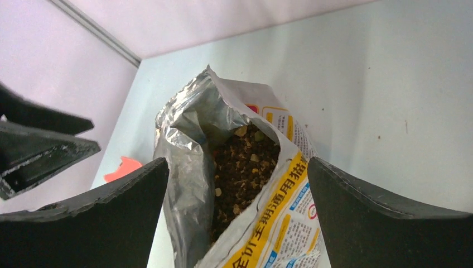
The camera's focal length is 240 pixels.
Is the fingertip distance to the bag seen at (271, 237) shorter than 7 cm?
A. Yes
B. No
B
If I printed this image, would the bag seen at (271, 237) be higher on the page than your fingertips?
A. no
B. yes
A
